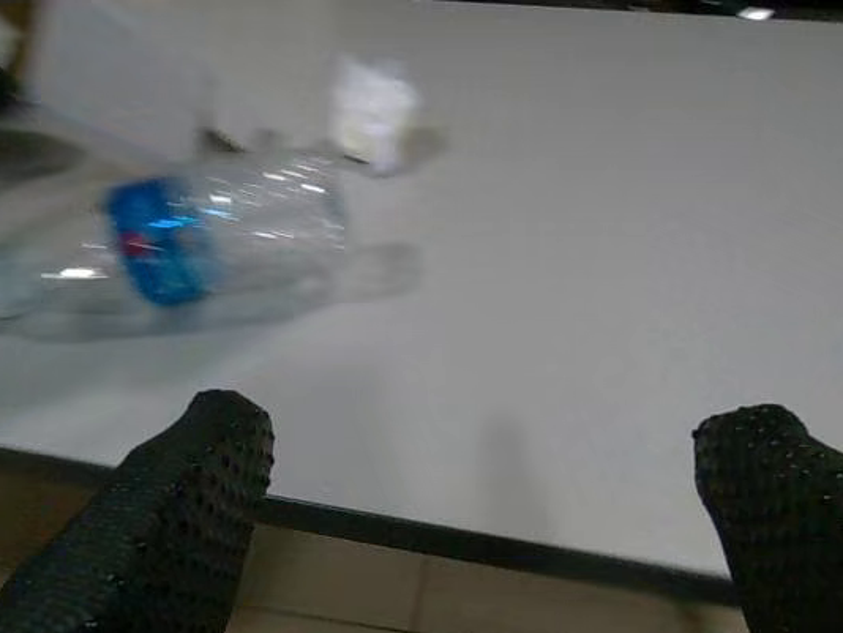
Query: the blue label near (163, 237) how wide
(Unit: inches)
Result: About 1.3 in.
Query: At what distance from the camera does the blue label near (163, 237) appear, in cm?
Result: That's 24.6 cm.
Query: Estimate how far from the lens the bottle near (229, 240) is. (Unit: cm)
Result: Roughly 26.3 cm from the viewpoint.
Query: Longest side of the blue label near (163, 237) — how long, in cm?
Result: It comes to about 4.9 cm.
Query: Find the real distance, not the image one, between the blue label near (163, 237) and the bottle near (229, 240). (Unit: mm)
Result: Roughly 26 mm in a straight line.
